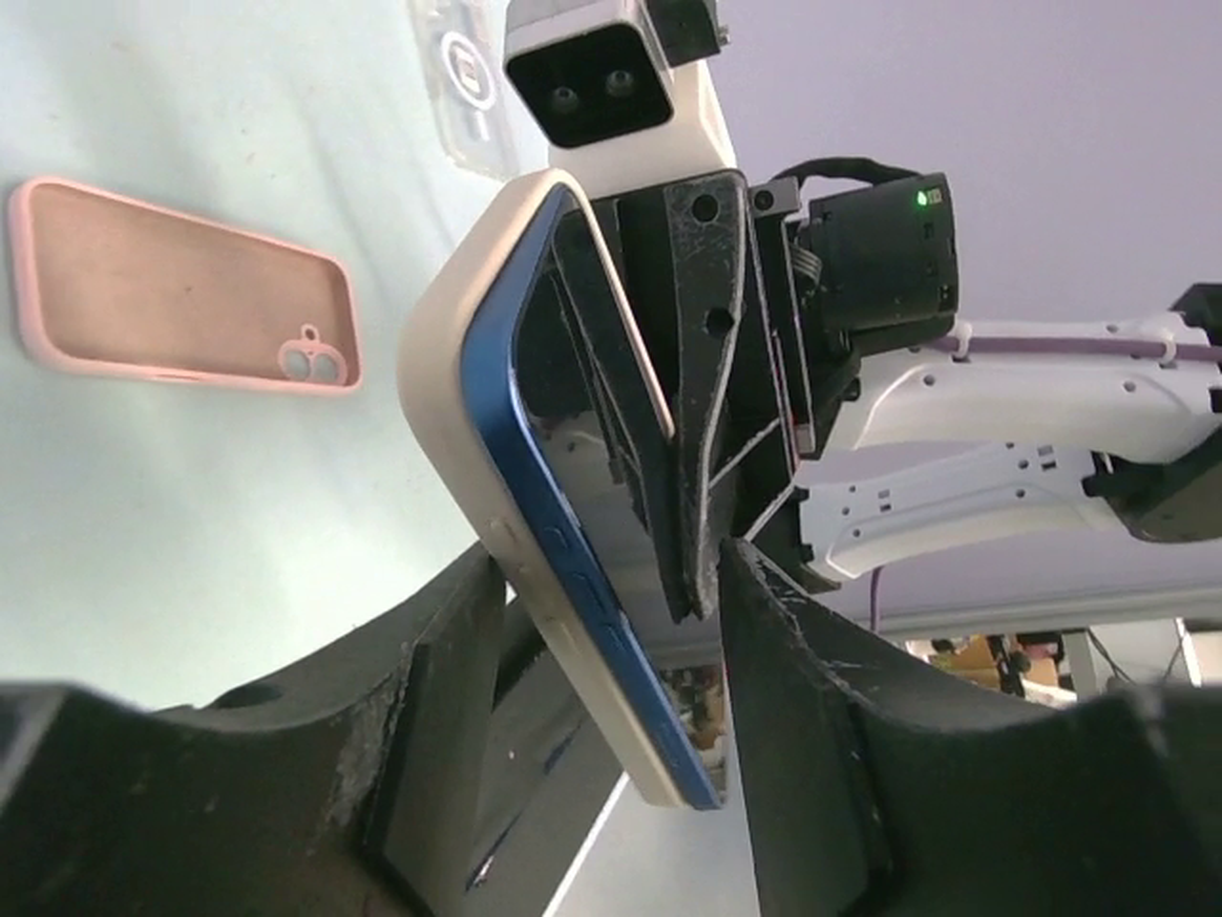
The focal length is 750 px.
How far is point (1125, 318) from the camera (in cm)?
69.8
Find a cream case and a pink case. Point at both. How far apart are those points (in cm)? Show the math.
Cream case: at (449, 363), depth ≈ 10.3 cm
Pink case: at (182, 287), depth ≈ 32.0 cm
Gap across the image ≈ 17.7 cm
Depth gap = 32.0 - 10.3 = 21.7 cm
Straight-line distance = sqrt(gap across the image^2 + depth gap^2) = sqrt(17.7^2 + 21.7^2) = 28.0 cm
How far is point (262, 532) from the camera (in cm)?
33.5
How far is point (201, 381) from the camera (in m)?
0.318
